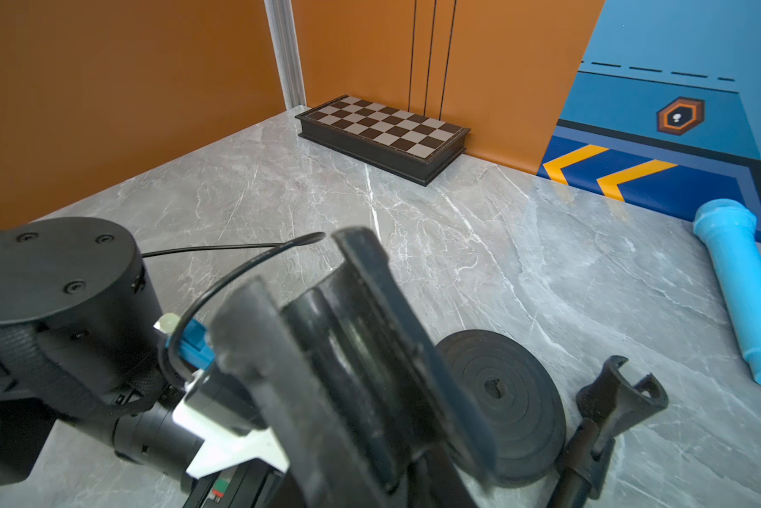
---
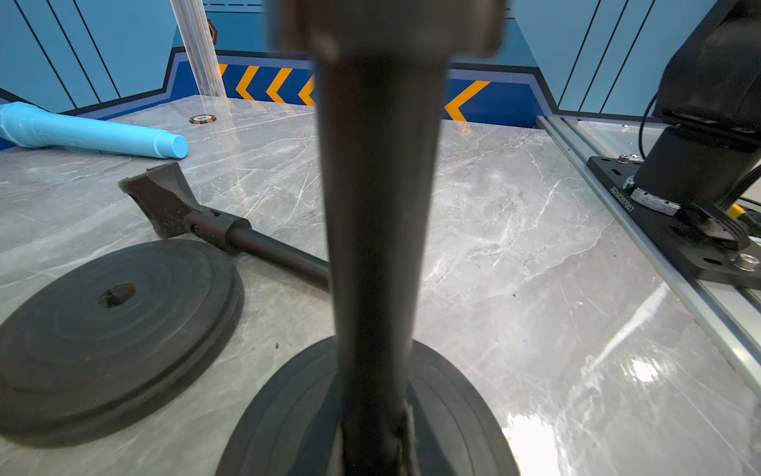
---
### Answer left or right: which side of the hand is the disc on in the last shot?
Left.

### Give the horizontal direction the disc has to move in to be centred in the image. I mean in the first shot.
Left.

